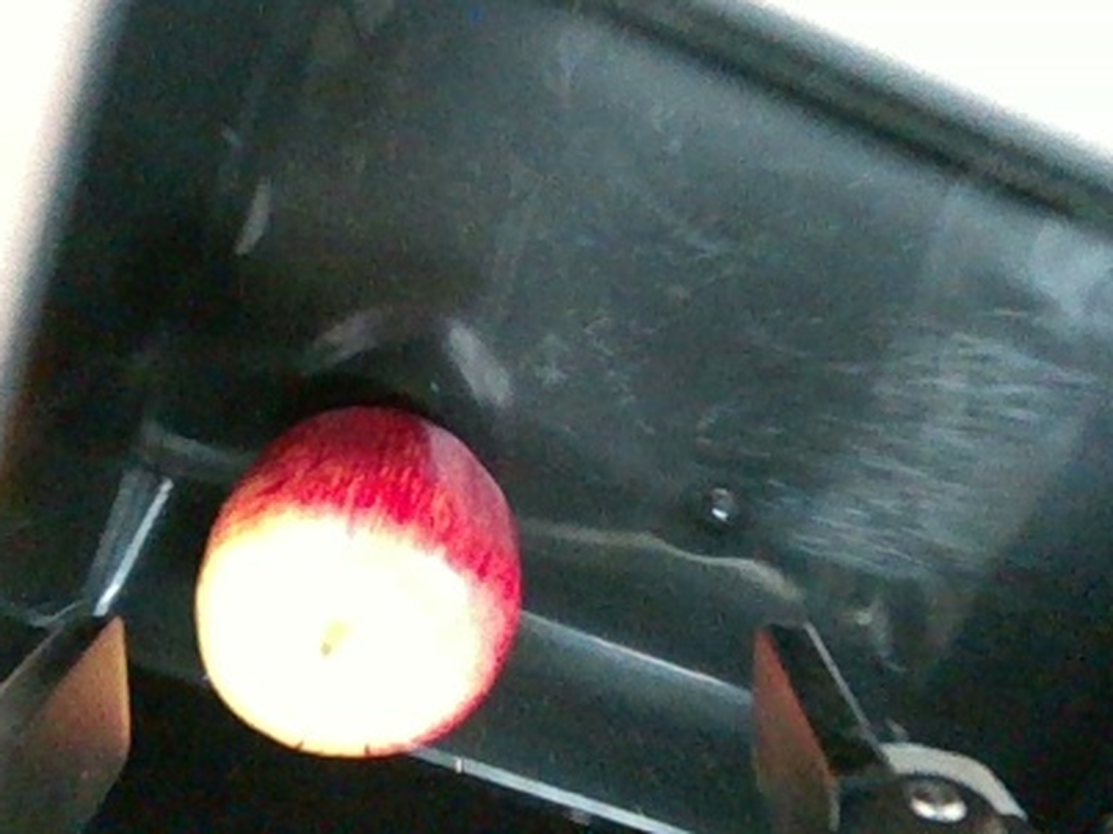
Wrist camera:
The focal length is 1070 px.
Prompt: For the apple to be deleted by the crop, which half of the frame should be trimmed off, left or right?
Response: left

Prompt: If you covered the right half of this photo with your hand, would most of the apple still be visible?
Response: yes

